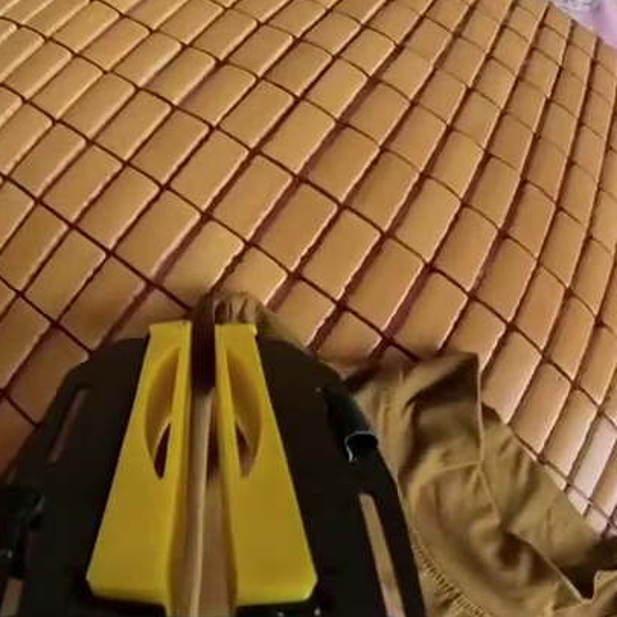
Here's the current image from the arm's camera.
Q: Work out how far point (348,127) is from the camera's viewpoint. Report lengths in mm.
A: Approximately 216 mm.
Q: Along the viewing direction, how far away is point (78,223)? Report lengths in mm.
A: Approximately 178 mm.
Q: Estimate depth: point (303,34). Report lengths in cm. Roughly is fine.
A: Approximately 23 cm.
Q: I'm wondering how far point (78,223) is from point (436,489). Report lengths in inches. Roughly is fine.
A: Approximately 8 in.
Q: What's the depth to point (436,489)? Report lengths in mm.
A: Approximately 180 mm.
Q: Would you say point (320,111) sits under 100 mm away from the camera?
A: No.
